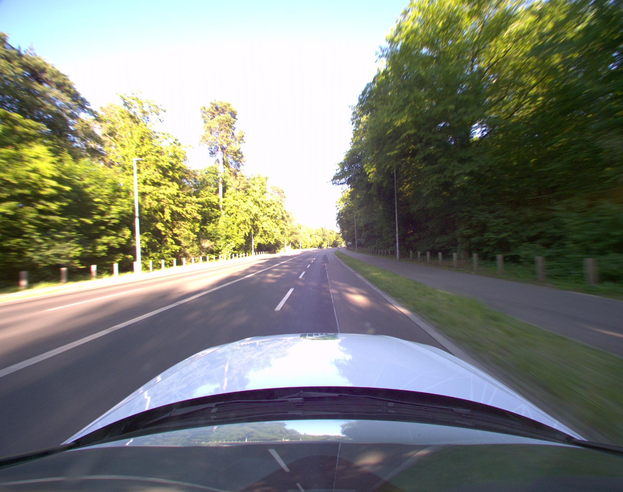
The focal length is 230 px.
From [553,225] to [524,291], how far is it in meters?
6.57

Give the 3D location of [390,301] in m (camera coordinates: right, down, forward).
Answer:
(2.09, 1.58, 6.49)

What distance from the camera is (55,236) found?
41.1ft

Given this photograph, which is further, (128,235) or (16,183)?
(128,235)

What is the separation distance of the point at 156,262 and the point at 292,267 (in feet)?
41.2

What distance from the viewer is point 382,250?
1159 inches

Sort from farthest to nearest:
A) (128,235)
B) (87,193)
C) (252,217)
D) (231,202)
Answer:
(252,217)
(231,202)
(128,235)
(87,193)

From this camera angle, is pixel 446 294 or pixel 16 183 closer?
pixel 446 294

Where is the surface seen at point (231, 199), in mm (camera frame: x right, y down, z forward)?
(-13835, -7369, 38149)

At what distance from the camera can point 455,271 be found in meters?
12.0

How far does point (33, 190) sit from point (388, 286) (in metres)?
17.8

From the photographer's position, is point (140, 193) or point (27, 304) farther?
point (140, 193)

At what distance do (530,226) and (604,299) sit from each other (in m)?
8.25

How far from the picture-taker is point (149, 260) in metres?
20.0

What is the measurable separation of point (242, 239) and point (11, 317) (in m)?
35.6

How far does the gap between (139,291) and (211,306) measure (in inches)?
182

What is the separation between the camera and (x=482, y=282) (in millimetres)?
8437

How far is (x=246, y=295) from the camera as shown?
298 inches

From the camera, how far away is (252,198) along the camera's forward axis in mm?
47864

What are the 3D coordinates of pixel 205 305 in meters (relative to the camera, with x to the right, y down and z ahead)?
(-2.99, 1.63, 6.30)

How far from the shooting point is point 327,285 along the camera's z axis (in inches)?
363

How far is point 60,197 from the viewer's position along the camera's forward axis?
13.4m

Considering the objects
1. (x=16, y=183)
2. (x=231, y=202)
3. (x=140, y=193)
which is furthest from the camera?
(x=231, y=202)
